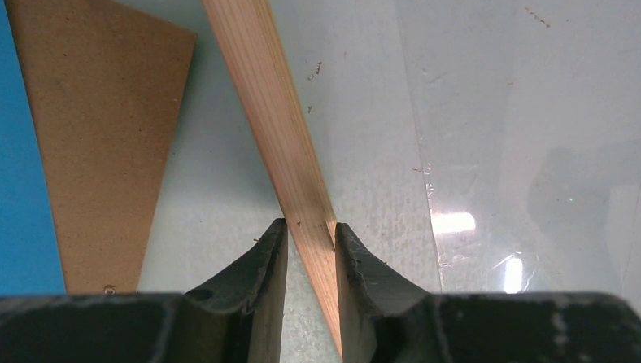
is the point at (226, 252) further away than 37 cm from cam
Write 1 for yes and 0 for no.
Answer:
0
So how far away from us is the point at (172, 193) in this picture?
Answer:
14.4 cm.
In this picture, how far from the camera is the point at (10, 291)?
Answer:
14.6 cm.
